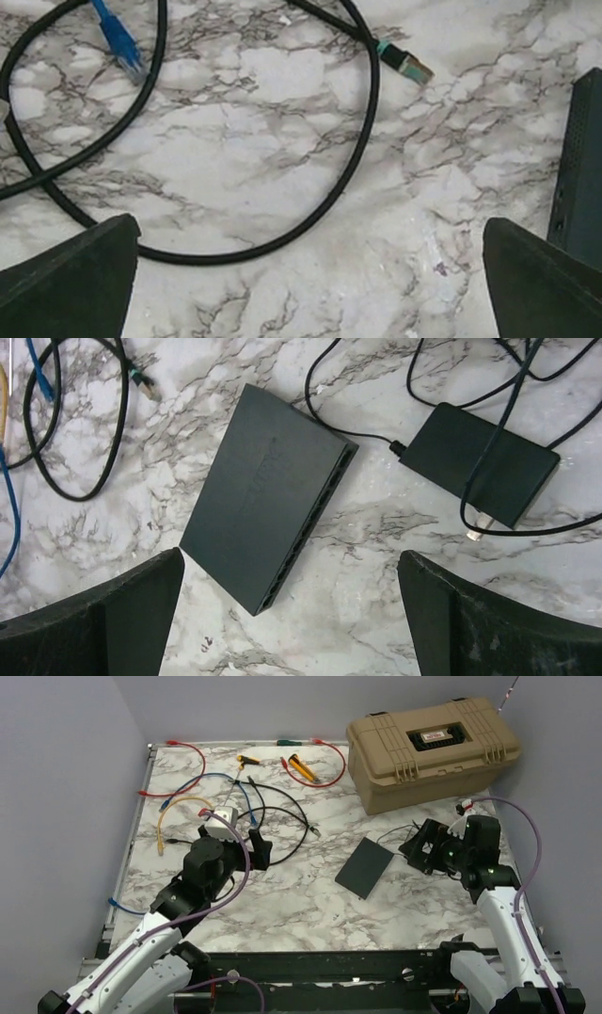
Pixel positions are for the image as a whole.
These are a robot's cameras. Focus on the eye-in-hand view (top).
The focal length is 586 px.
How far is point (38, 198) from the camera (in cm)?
31.8
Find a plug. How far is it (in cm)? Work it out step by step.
Pixel: (409, 64)
Opposite edges: (377, 45), (429, 80)
Size in the image = √((429 − 377)² + (80 − 45)²) = 63 px
Actual size ≈ 4.3 cm
Distance from the camera = focal length × actual size ÷ size in the image = 586 × 4.3 ÷ 63 = 40.0 cm
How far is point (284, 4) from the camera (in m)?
0.41
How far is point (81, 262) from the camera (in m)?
0.12
